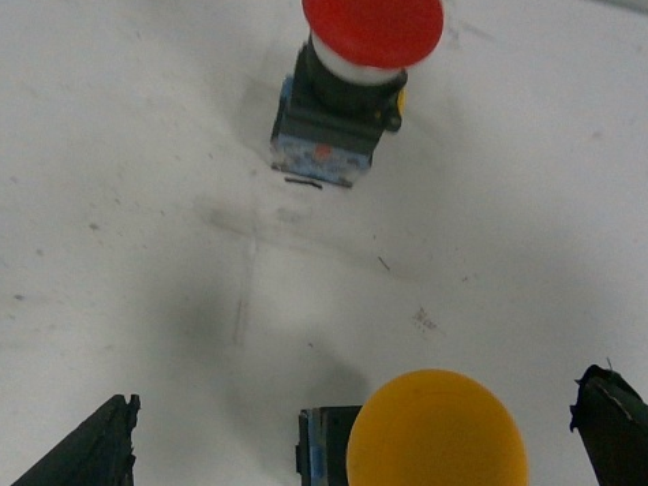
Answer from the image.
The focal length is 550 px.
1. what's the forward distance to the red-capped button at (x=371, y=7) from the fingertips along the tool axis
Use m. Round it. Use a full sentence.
For the fingertips to be even with the red-capped button at (x=371, y=7), the arm must advance 0.08 m.
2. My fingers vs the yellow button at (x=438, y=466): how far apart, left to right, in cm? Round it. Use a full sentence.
Lining my fingers up with the yellow button at (x=438, y=466) takes a sideways move of 2 cm right.
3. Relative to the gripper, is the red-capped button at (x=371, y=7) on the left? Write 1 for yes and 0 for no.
0
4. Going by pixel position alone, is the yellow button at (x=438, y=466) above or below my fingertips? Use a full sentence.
The yellow button at (x=438, y=466) appears below the fingertips in the picture.
